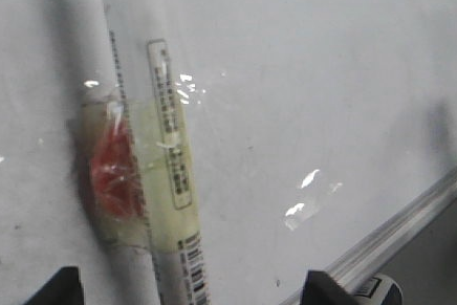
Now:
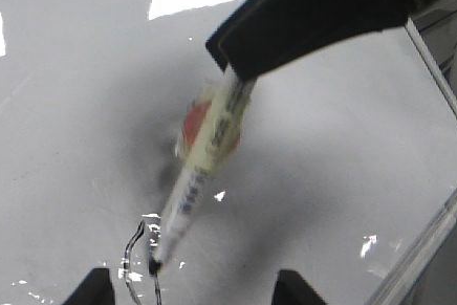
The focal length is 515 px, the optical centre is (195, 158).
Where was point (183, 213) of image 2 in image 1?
moved
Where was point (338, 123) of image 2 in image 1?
[407, 17]
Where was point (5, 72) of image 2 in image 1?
out of view
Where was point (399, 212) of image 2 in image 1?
[427, 150]
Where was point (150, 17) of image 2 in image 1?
out of view
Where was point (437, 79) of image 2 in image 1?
out of view
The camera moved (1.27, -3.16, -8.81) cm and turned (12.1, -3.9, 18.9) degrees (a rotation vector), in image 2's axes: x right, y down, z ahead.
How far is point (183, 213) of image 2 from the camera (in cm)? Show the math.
Same point in image 1: it moved, so can't triangulate
Depth by eye ≈ 24.2 cm
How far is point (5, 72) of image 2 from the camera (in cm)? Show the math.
Same point in image 1: out of view, so can't triangulate
Depth by eye ≈ 23.8 cm
